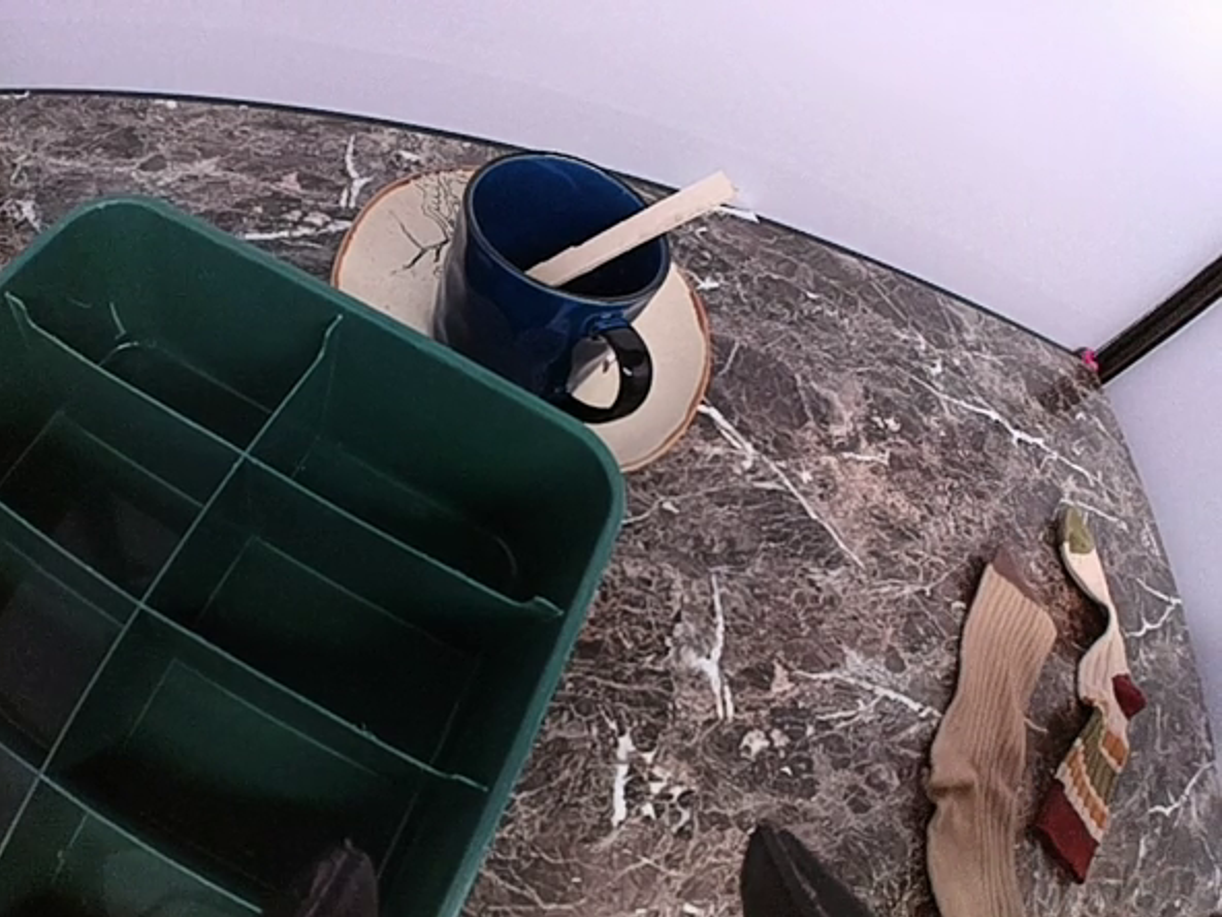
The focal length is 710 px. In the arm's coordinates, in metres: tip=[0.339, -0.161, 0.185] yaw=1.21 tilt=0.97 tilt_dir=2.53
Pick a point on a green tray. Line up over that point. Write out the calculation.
Green tray: pixel (252, 566)
Where the gripper would land: (404, 859)
Offset right in the picture ~ -0.064 m
Offset up in the picture ~ 0.106 m
Picture right, in the arm's axes = (cos(yaw), sin(yaw)) = (cos(1.21), sin(1.21)) = (0.353, 0.936)
Picture up, in the arm's axes = (-sin(yaw), cos(yaw)) = (-0.936, 0.353)
Move = offset right * picture right + offset up * picture up = -0.064 * (0.353, 0.936) + 0.106 * (-0.936, 0.353) = (-0.122, -0.022) m
New position = tip + move = (0.339, -0.161) + (-0.122, -0.022) = (0.217, -0.183) m
Length of the move = sqrt((-0.122)**2 + (-0.022)**2) = 0.124 m
Lined up already (within 0.02 m)? 0.124 >= 0.02, so no
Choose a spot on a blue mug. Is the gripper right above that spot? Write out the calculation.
Blue mug: pixel (531, 205)
Where the gripper would land: (404, 859)
Offset right in the picture ~ 0.026 m
Offset up in the picture ~ 0.262 m
Picture right, in the arm's axes = (cos(yaw), sin(yaw)) = (cos(1.21), sin(1.21)) = (0.353, 0.936)
Picture up, in the arm's axes = (-sin(yaw), cos(yaw)) = (-0.936, 0.353)
Move = offset right * picture right + offset up * picture up = 0.026 * (0.353, 0.936) + 0.262 * (-0.936, 0.353) = (-0.236, 0.117) m
New position = tip + move = (0.339, -0.161) + (-0.236, 0.117) = (0.103, -0.044) m
Length of the move = sqrt((-0.236)**2 + 0.117**2) = 0.263 m
Lined up (within 0.02 m)? 0.263 >= 0.02, so no
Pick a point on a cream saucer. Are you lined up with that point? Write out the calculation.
Cream saucer: pixel (389, 259)
Where the gripper would land: (404, 859)
Offset right in the picture ~ -0.029 m
Offset up in the picture ~ 0.271 m
Picture right, in the arm's axes = (cos(yaw), sin(yaw)) = (cos(1.21), sin(1.21)) = (0.353, 0.936)
Picture up, in the arm's axes = (-sin(yaw), cos(yaw)) = (-0.936, 0.353)
Move = offset right * picture right + offset up * picture up = -0.029 * (0.353, 0.936) + 0.271 * (-0.936, 0.353) = (-0.264, 0.069) m
New position = tip + move = (0.339, -0.161) + (-0.264, 0.069) = (0.075, -0.092) m
Length of the move = sqrt((-0.264)**2 + 0.069**2) = 0.273 m
Lined up (within 0.02 m)? 0.273 >= 0.02, so no
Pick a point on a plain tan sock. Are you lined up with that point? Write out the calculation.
Plain tan sock: pixel (1008, 635)
Where the gripper would land: (404, 859)
Offset right in the picture ~ 0.387 m
Offset up in the picture ~ 0.112 m
Picture right, in the arm's axes = (cos(yaw), sin(yaw)) = (cos(1.21), sin(1.21)) = (0.353, 0.936)
Picture up, in the arm's axes = (-sin(yaw), cos(yaw)) = (-0.936, 0.353)
Move = offset right * picture right + offset up * picture up = 0.387 * (0.353, 0.936) + 0.112 * (-0.936, 0.353) = (0.032, 0.402) m
New position = tip + move = (0.339, -0.161) + (0.032, 0.402) = (0.371, 0.241) m
Length of the move = sqrt(0.032**2 + 0.402**2) = 0.403 m
Lined up (within 0.02 m)? 0.403 >= 0.02, so no
